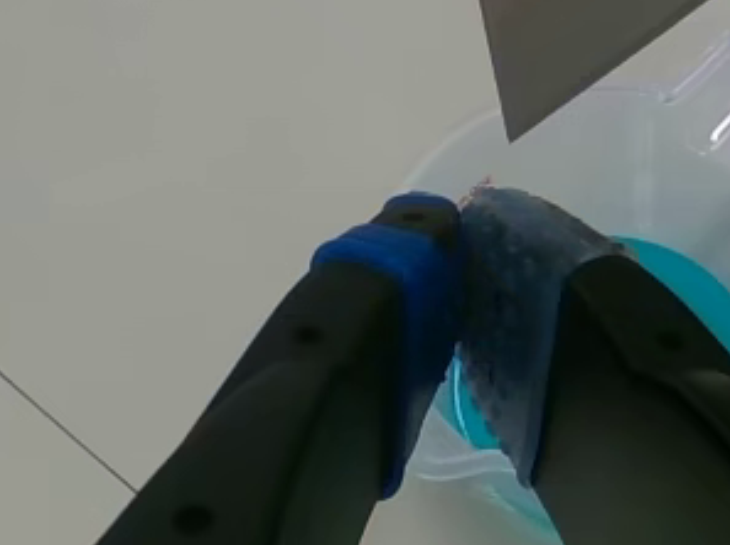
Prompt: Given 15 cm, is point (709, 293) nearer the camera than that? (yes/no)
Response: No.

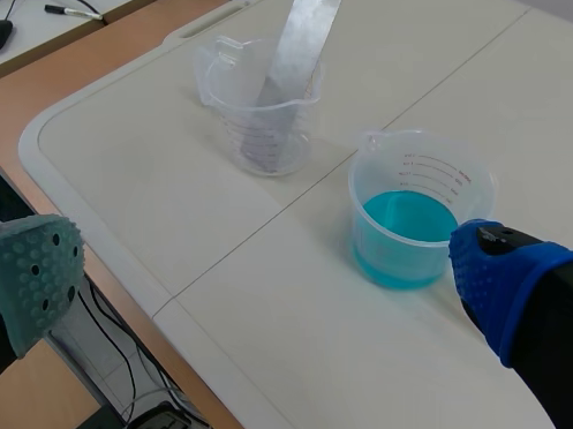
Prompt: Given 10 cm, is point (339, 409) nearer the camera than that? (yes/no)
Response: No.

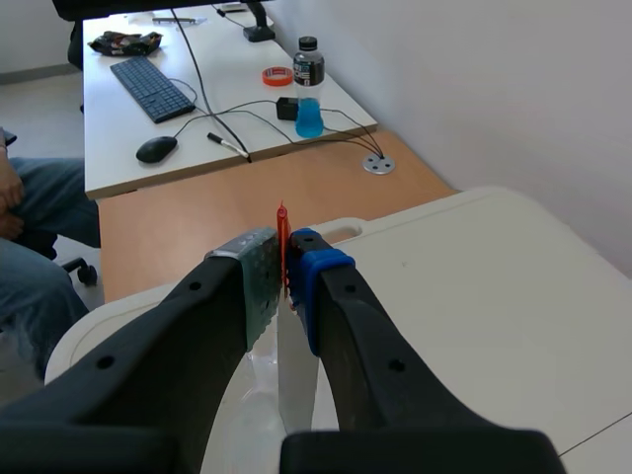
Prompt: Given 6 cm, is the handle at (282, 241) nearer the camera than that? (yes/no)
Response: No.

